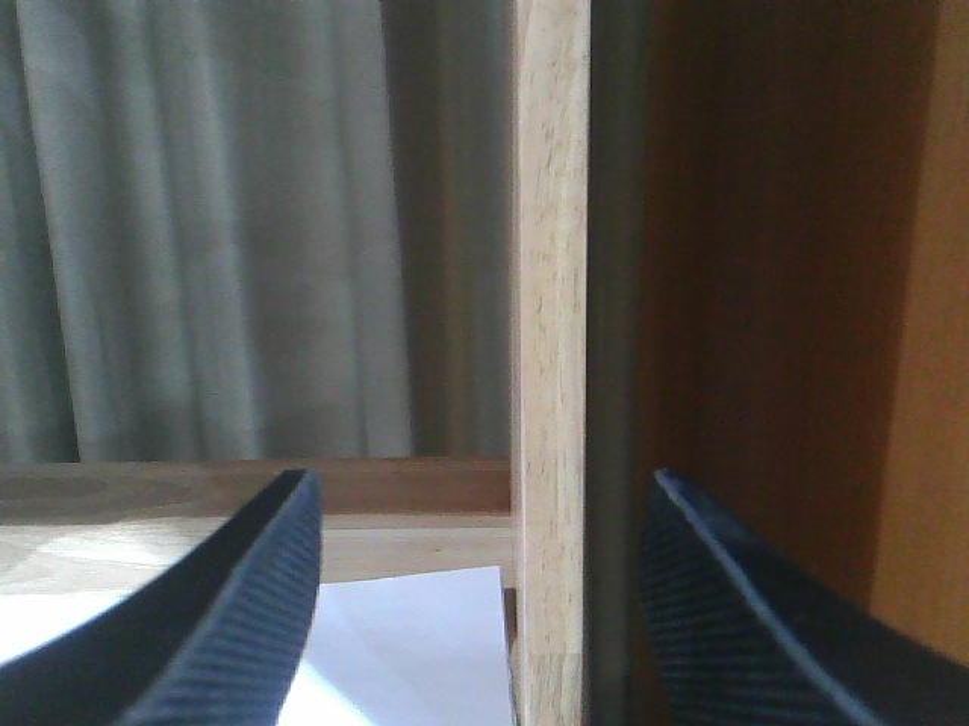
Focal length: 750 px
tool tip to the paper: 20.9 cm
